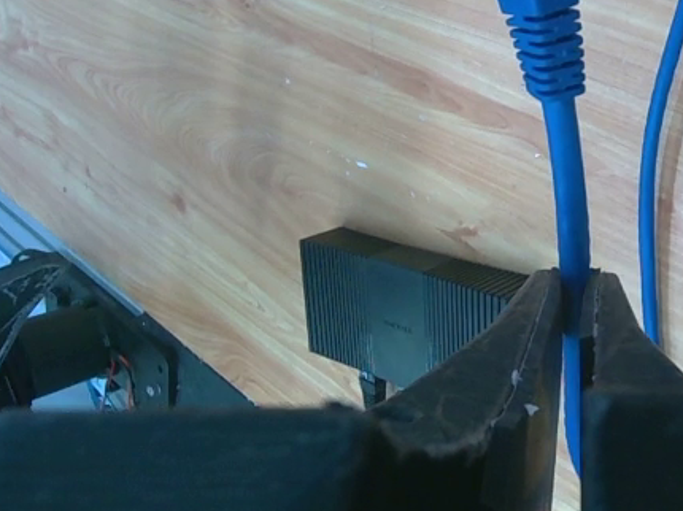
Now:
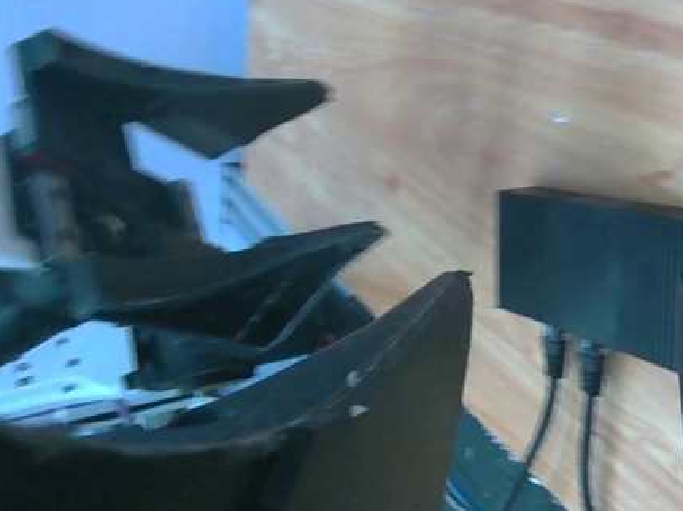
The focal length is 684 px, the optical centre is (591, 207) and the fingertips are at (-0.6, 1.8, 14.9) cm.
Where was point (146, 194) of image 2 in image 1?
out of view
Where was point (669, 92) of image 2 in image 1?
[469, 156]
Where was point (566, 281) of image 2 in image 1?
[377, 333]
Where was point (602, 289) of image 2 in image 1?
[413, 344]
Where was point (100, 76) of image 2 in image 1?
out of view
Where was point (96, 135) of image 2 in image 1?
out of view
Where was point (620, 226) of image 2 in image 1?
[428, 289]
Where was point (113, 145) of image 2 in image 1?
out of view
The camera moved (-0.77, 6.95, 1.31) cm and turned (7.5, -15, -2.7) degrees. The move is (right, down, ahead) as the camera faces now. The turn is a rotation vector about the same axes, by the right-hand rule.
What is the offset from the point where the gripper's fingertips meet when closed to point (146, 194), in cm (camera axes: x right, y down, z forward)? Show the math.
In image 1: out of view, so can't triangulate
Depth by eye ≈ 31.2 cm
Right of the camera ≈ -20.5 cm
Down from the camera ≈ -0.6 cm
Offset = (right, down, depth) - fingertips = (-20.5, -0.6, 31.2) - (-0.6, 1.8, 14.9) = (-19.9, -2.4, 16.3) cm
Between the fingers? no
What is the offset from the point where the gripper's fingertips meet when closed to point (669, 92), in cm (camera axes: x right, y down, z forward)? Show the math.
In image 1: (469, 156)
Lens distortion: small
Without the rotation = (469, 156) rotated by (-7.5, 15, 2.7) degrees = (650, 245)
Parallax in y = 245 - 92 = 153 px
Pixels from centre = 245 - 207 = 38 px
Depth = (focal length × move down - pixels from centre × move ahead) / parallax = (684 × 6.95 - 38 × 1.31) / 153 = (4753.8 - 49.78) / 153 = 4704.02 / 153 = 30.7 cm
Right of the camera = (x - centre x) × depth / focal length = (669 - 591) × 30.7 / 684 = 3.5 cm
Down from the camera = (y - centre y) × depth / focal length = (92 - 207) × 30.7 / 684 = -5.2 cm
Offset = (right, down, depth) - fingertips = (3.5, -5.2, 30.7) - (-0.6, 1.8, 14.9) = (4.1, -7.0, 15.8) cm
Between the fingers? no
